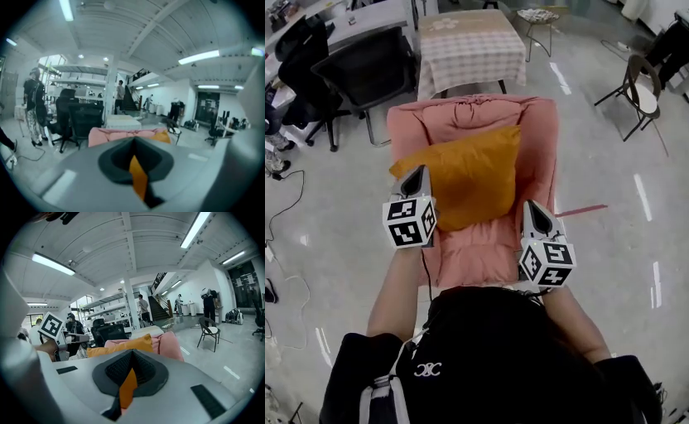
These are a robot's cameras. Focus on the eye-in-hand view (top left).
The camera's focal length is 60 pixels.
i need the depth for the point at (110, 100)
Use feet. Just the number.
6.6
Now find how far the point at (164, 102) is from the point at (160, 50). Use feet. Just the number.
10.5
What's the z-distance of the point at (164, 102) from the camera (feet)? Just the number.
13.4
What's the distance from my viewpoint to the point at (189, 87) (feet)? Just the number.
8.6
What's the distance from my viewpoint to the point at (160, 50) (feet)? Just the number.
5.2
